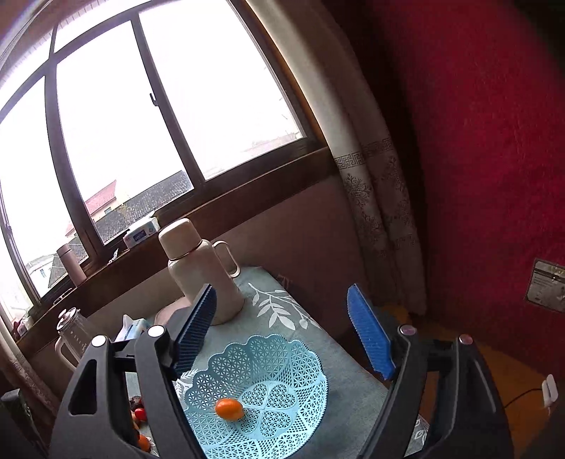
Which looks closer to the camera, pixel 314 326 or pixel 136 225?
pixel 314 326

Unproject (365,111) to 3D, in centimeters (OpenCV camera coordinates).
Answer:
(31.6, -44.7, 67.2)

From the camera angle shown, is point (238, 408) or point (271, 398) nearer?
point (238, 408)

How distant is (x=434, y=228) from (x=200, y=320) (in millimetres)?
947

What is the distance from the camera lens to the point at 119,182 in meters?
0.681

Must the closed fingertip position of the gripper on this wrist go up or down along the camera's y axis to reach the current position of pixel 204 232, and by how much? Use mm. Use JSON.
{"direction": "up", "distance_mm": 35}

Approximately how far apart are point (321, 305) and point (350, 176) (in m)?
0.580

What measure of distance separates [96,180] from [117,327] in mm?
593

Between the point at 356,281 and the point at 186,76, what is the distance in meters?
1.234

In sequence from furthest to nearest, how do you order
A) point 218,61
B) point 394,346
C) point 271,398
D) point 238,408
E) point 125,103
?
point 218,61, point 125,103, point 271,398, point 238,408, point 394,346

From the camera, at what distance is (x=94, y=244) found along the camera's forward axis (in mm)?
654

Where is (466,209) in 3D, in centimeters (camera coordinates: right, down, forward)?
(69.1, -8.1, 58.1)

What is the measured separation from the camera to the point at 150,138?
2.299 ft

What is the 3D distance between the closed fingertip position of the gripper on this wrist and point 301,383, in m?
0.221

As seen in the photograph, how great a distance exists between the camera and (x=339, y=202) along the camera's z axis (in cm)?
89.9

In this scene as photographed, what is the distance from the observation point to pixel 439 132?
572mm

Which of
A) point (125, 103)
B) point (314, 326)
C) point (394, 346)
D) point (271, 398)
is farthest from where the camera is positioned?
point (125, 103)

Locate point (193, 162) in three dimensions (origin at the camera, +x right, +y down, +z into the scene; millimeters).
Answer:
(-330, -261, 751)

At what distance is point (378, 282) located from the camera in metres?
0.959

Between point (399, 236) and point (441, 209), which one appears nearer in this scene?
point (441, 209)

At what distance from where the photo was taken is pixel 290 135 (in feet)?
2.988

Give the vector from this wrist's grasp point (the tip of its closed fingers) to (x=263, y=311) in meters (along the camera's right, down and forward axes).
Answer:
(-0.036, 0.135, 0.315)

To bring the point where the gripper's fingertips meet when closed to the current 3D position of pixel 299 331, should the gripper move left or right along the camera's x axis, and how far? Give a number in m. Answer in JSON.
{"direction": "right", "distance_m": 0.034}

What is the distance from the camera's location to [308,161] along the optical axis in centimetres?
81.1

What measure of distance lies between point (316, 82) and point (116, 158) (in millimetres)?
833

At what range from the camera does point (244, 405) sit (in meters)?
0.250

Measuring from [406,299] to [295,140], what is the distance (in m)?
0.925
